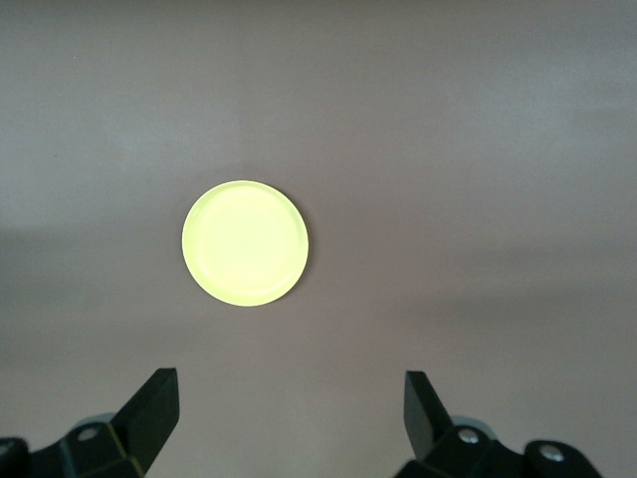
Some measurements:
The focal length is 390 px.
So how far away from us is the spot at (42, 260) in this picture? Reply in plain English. The spot at (42, 260) is at a depth of 23.2 inches.
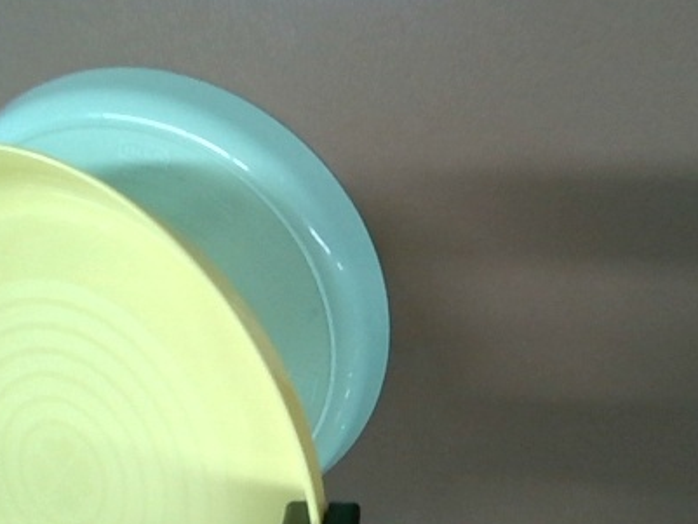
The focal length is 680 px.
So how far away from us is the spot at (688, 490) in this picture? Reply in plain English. The spot at (688, 490) is at a depth of 9.2 inches.
